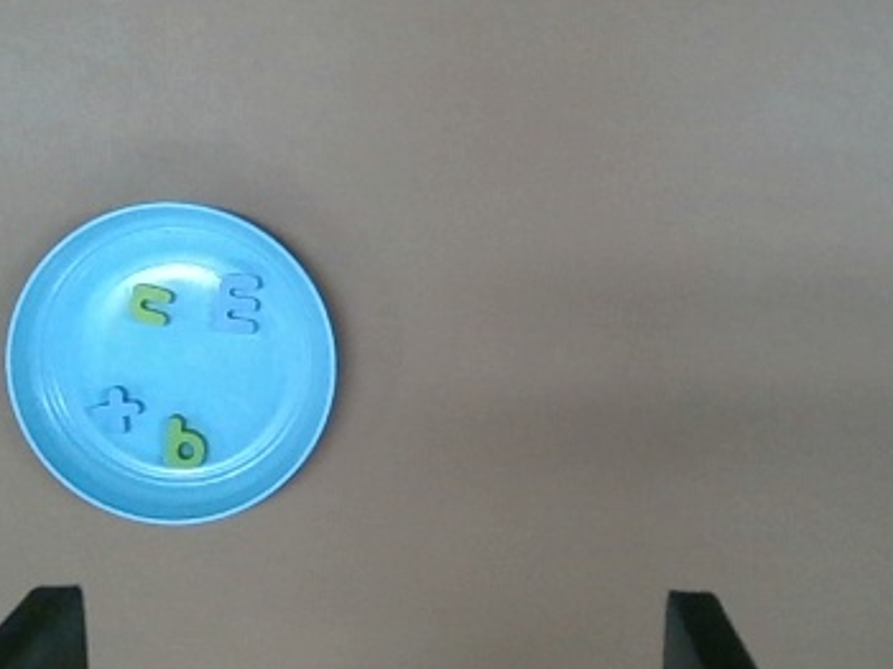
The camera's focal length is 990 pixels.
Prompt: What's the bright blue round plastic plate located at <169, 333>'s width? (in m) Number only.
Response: 0.198

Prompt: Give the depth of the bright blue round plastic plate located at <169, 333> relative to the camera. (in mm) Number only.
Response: 619

